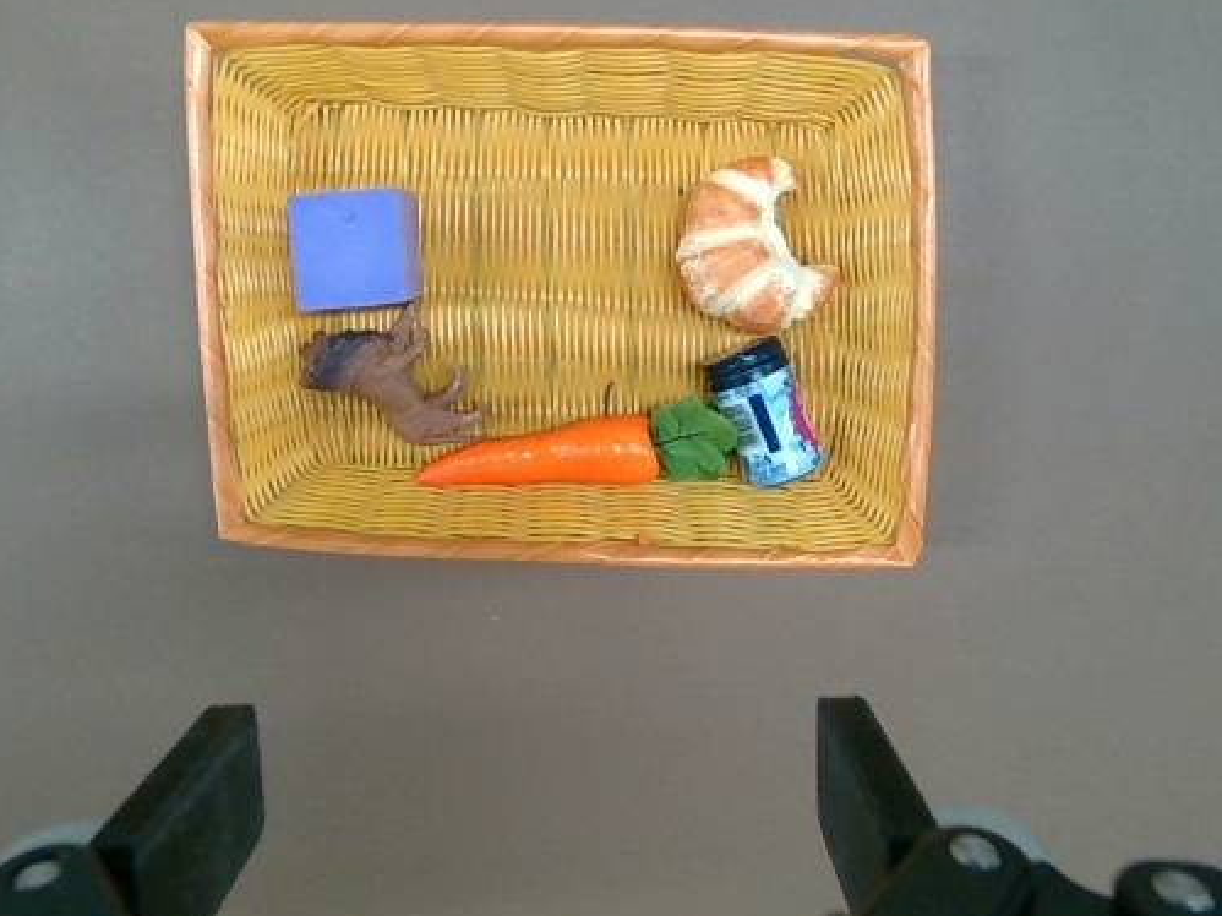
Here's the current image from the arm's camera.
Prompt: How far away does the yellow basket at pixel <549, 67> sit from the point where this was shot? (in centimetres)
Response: 50.6 centimetres.

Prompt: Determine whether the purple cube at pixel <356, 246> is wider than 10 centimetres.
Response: No.

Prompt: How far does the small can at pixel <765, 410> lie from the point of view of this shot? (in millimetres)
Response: 523 millimetres.

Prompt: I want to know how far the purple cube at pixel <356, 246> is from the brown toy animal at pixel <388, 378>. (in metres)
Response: 0.082 metres.

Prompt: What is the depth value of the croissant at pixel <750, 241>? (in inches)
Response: 20.3 inches.

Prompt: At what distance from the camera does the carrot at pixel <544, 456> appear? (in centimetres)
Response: 54.9 centimetres.

